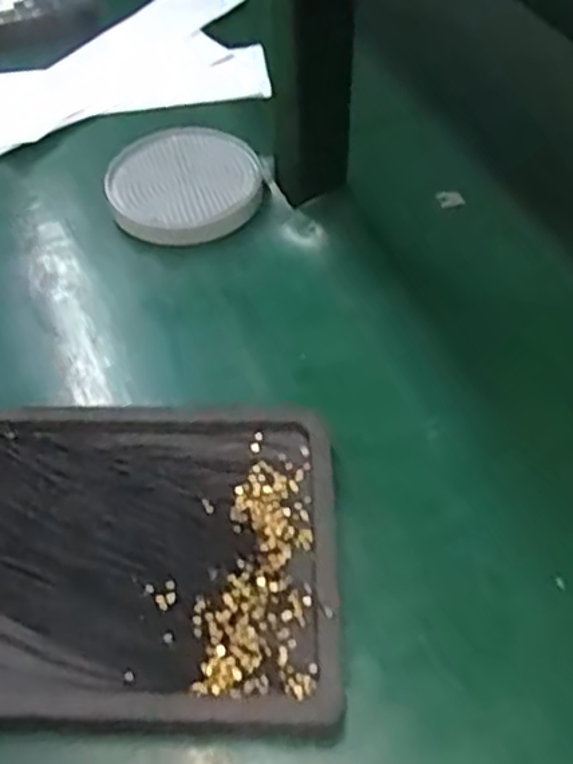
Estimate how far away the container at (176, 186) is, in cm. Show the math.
Opposite edges: (104, 186), (267, 186)
Actual size ≈ 12.1 cm
Size in the image = 267 − 104 = 163 px
Focal length ≈ 800 px
Distance = focal length × actual size ÷ size in the image = 800 × 12.1 ÷ 163 = 59.4 cm
